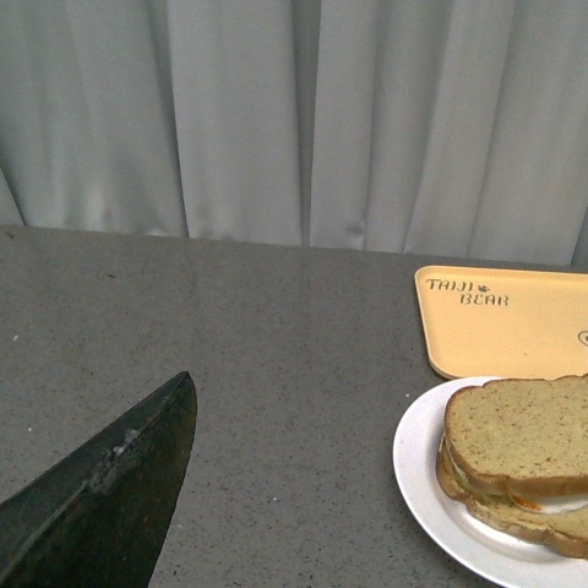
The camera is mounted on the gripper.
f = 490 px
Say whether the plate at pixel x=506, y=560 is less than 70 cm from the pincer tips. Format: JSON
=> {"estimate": true}
